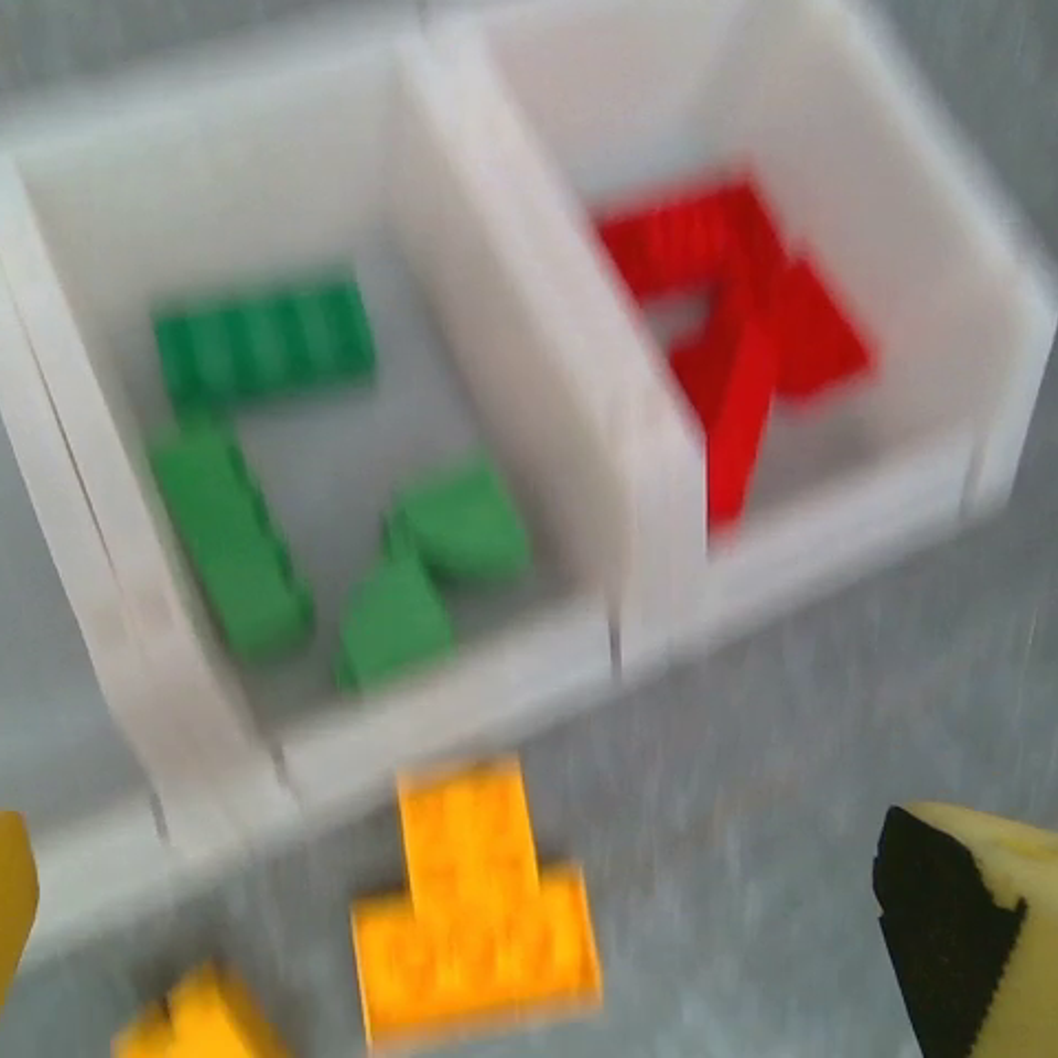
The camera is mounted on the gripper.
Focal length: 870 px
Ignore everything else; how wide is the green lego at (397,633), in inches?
I'd estimate 1.1 in.
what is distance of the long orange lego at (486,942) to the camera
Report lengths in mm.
230 mm.
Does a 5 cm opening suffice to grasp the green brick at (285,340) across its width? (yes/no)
yes
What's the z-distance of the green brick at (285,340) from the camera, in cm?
About 25.9 cm.
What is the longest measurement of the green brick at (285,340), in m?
That's around 0.062 m.
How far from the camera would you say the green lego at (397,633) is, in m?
Somewhere near 0.227 m.
